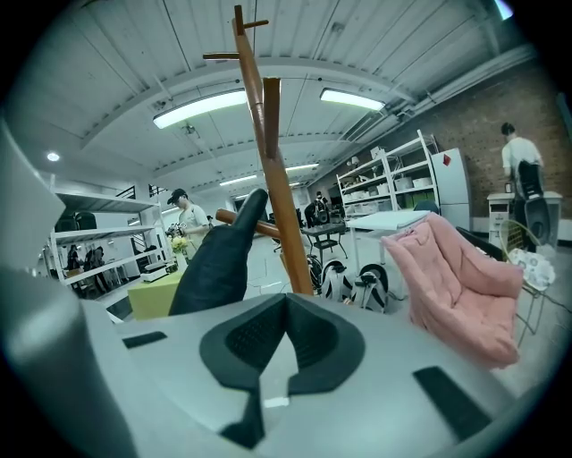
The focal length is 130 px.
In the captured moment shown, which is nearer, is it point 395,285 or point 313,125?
point 395,285

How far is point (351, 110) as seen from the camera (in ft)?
6.648

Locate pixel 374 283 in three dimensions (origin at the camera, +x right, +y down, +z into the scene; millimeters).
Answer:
(695, 449, 910)

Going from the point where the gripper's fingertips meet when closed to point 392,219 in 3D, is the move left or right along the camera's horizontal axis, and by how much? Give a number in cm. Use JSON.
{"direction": "right", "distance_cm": 102.8}

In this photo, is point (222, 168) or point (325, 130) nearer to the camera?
point (325, 130)

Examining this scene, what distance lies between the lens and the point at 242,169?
3975mm

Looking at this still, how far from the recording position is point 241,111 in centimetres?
166.6

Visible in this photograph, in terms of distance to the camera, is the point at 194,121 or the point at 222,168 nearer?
the point at 194,121

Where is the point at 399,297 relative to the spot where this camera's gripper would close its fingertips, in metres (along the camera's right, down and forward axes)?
(1.101, 0.642, 0.893)

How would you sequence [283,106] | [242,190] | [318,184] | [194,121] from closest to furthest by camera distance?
[194,121]
[283,106]
[242,190]
[318,184]

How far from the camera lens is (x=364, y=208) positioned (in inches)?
126.51

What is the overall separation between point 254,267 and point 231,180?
2647 mm

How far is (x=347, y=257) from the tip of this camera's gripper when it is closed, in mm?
2427

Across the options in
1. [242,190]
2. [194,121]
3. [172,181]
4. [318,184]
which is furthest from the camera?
[318,184]

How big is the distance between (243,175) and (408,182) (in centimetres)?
466.2

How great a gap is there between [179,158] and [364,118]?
398.5 centimetres

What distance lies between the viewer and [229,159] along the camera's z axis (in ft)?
10.222

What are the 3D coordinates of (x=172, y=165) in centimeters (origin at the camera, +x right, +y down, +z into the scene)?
(-259.5, -137.5, 234.5)

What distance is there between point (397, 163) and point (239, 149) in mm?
3596

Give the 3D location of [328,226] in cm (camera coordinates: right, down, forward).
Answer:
(71.5, 0.4, 227.7)

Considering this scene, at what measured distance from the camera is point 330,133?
2.943 meters

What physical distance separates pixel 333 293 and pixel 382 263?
1016 millimetres

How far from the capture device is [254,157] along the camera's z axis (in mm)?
3415

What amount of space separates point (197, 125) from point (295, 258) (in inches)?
104.42

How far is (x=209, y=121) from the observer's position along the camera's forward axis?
163.4 centimetres

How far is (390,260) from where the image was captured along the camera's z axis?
1.660 m

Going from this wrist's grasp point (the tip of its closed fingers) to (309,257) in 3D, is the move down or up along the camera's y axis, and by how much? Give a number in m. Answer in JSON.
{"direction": "down", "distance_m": 0.338}
